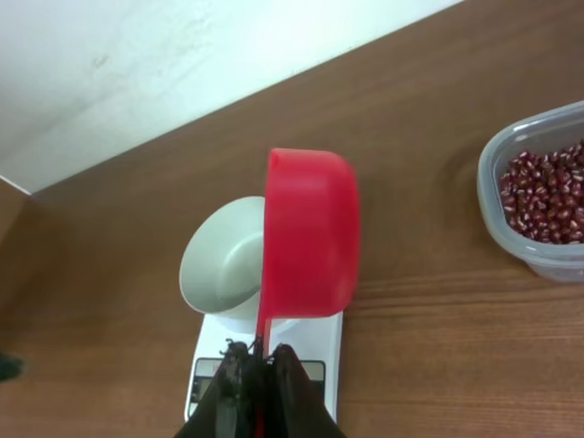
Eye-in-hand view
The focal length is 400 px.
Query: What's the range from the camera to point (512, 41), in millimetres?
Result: Around 444 mm.
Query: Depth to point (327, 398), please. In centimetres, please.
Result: The camera is 31.0 cm from point (327, 398).
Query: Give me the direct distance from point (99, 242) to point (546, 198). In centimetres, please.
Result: approx 63.7 cm
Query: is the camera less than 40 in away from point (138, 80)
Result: yes
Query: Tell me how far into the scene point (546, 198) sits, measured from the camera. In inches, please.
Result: The camera is 11.0 in from point (546, 198).
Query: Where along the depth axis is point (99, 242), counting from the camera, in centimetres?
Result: 66.1 cm from the camera.
